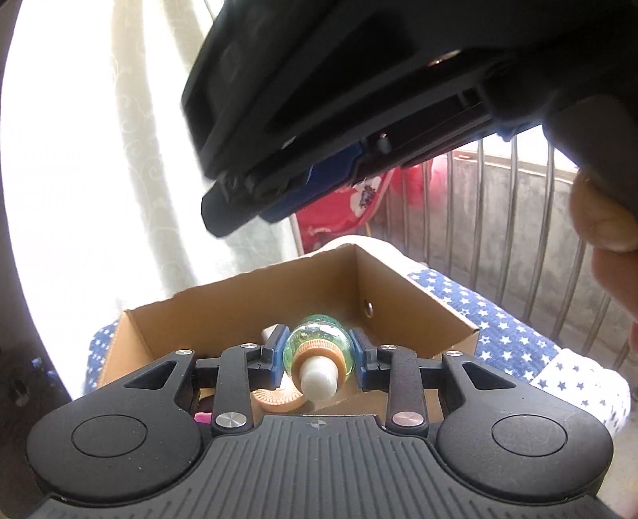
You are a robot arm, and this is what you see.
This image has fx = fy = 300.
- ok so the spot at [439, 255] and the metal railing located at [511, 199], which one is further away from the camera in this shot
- The spot at [439, 255].
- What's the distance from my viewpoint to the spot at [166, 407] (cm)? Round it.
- 6 centimetres.
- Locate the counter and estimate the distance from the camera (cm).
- This photo doesn't show any counter.
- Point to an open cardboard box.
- [399, 280]
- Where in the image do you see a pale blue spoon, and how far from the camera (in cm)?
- There isn't a pale blue spoon in this view.
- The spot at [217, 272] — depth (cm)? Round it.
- 101 centimetres.
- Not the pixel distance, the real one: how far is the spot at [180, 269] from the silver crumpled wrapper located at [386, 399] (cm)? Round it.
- I can't spot any silver crumpled wrapper.
